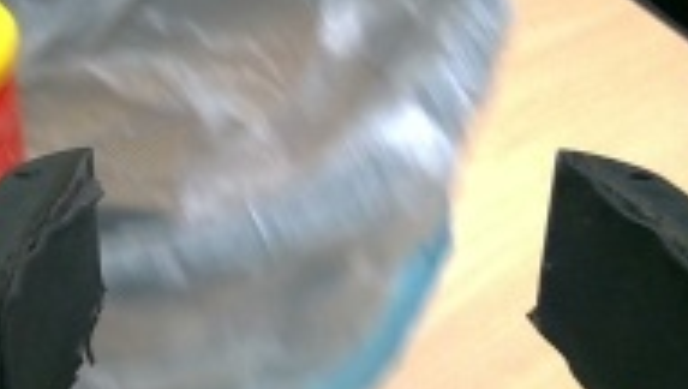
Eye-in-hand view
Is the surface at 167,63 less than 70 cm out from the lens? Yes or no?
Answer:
yes
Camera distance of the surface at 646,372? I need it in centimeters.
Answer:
approximately 8.7 cm
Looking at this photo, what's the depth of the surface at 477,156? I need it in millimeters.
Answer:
approximately 540 mm
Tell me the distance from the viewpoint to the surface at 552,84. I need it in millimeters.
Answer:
approximately 604 mm
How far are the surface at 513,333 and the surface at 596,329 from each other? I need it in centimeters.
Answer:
approximately 37.4 cm
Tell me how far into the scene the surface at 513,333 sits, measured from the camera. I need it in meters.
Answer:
approximately 0.458 m
